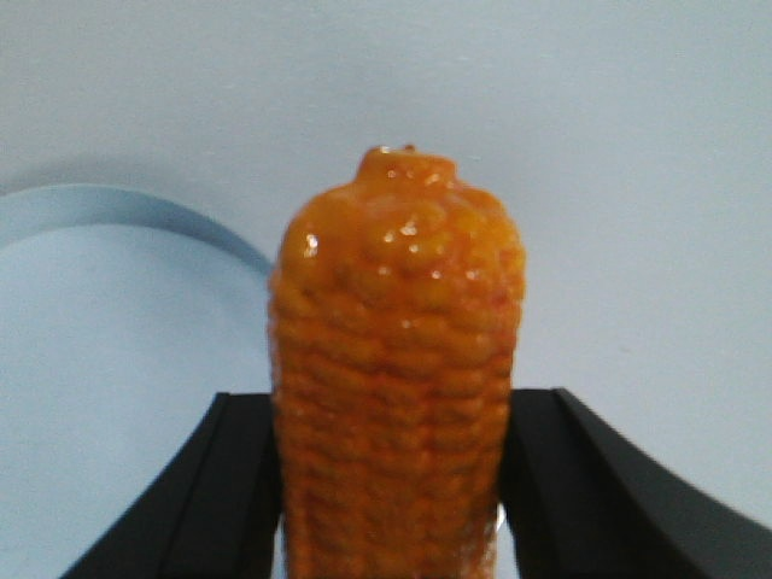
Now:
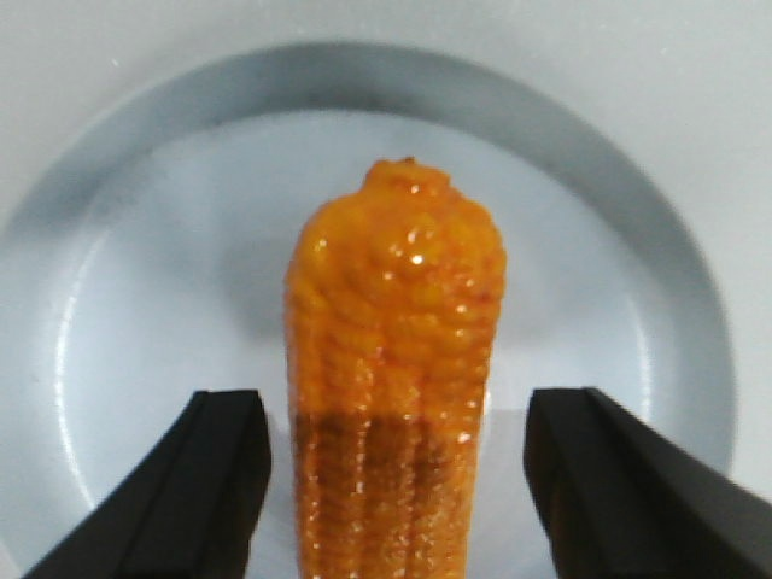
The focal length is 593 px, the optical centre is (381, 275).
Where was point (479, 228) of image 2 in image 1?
moved
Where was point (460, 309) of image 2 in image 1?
moved
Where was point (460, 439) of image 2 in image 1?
moved
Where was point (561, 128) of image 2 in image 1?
[179, 204]
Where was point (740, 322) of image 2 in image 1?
hidden
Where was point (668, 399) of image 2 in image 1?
hidden
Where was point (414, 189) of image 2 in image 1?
moved
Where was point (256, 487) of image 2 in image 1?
on the gripper
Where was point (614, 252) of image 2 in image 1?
[235, 271]
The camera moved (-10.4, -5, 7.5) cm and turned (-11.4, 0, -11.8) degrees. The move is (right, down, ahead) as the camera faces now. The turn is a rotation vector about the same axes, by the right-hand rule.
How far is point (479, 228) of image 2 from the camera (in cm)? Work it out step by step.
Match in image 1: it moved, so can't triangulate
Estimated depth: about 10.8 cm
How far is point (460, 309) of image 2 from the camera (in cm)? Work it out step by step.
Match in image 1: it moved, so can't triangulate
Estimated depth: about 10.6 cm
